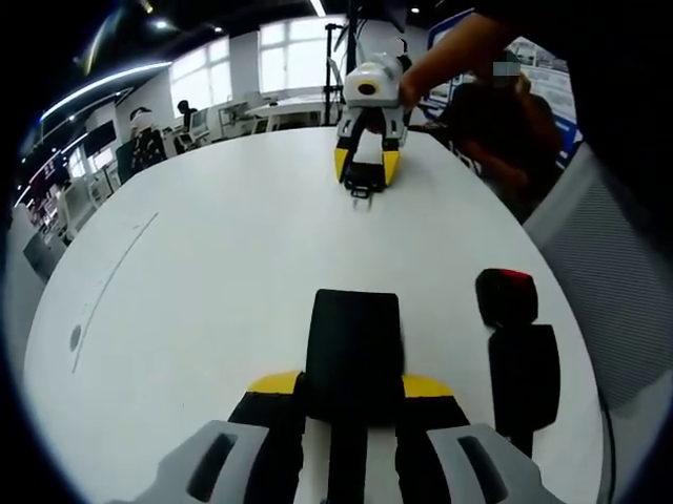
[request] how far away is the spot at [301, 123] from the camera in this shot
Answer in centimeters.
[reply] 207.5 cm
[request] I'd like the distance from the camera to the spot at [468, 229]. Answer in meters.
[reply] 0.230 m
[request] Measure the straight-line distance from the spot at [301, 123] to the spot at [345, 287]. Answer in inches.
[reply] 100.2 in
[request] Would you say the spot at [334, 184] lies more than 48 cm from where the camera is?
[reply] no
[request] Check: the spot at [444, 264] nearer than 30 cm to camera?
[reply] yes
